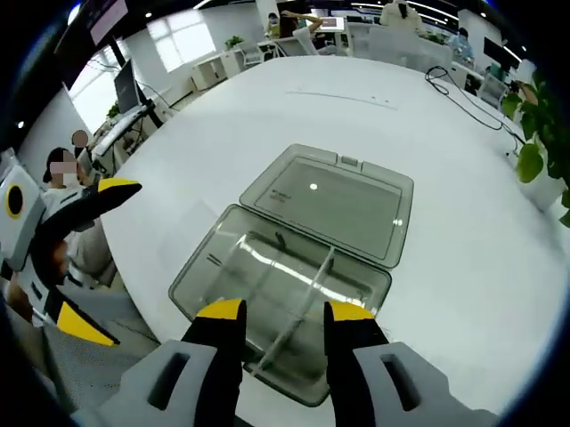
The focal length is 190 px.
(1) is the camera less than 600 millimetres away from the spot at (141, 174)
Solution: yep
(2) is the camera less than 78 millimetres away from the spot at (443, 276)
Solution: nope
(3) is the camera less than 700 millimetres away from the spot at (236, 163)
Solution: yep
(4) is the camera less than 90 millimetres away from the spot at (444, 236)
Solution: nope
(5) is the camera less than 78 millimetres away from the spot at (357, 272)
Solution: nope
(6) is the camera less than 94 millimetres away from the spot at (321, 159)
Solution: nope
